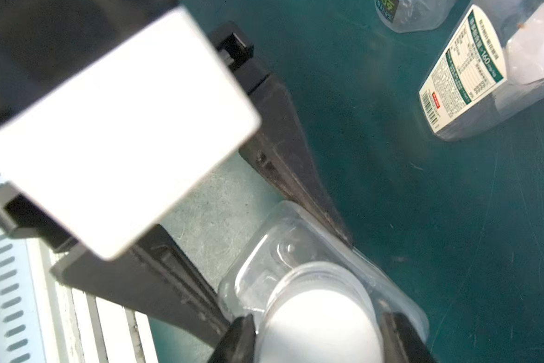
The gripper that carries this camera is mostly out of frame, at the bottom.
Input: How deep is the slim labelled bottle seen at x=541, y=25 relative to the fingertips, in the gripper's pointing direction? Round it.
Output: It's 9 cm.
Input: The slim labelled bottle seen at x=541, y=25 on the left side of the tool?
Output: no
